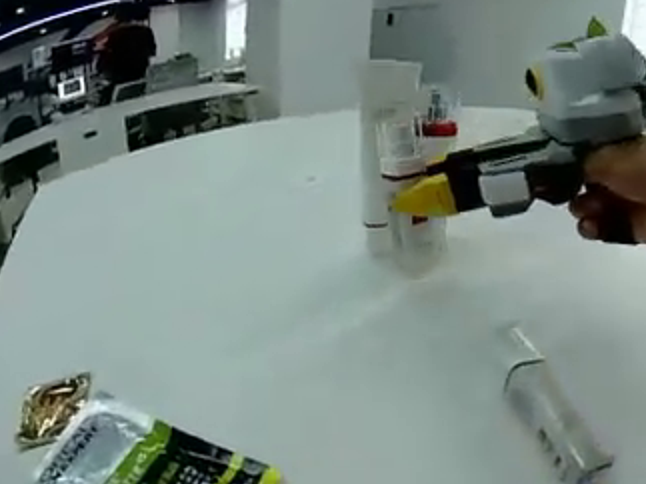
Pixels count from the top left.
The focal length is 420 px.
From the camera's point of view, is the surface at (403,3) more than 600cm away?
nope

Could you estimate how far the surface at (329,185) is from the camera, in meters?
0.608m

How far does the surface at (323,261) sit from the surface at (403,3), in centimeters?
355.6cm

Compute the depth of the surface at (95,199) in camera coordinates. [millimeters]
677mm

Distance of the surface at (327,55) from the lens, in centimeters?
271.3cm

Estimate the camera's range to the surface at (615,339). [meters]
0.273m

